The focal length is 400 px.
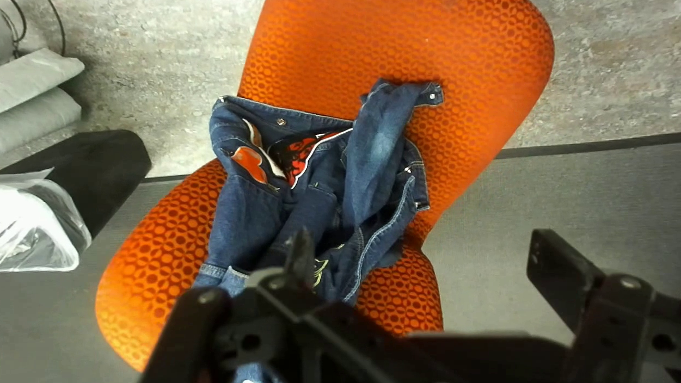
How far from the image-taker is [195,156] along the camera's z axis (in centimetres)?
157.4

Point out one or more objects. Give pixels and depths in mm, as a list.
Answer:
- jacket (313, 201): 629 mm
- orange seat (406, 44): 680 mm

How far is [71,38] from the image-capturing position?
4.502 feet

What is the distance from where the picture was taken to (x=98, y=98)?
4.869 feet

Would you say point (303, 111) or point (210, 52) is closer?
point (303, 111)

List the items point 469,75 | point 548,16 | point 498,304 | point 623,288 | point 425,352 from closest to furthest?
1. point 425,352
2. point 623,288
3. point 469,75
4. point 548,16
5. point 498,304

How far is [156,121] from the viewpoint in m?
1.51

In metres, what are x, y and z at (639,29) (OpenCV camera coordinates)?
(0.828, -0.449, 1.102)

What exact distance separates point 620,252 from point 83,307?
102.25 inches

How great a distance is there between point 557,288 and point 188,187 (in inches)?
21.46

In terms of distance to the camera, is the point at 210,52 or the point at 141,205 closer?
the point at 210,52

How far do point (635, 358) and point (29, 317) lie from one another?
3.01 m

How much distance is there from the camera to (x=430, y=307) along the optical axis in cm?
61.4

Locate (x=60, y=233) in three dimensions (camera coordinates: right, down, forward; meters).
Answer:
(-0.817, 0.123, 1.169)

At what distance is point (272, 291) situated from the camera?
4.41 inches

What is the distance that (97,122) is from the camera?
5.062 feet

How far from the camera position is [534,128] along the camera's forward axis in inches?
50.74

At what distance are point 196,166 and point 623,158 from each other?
1.52 metres
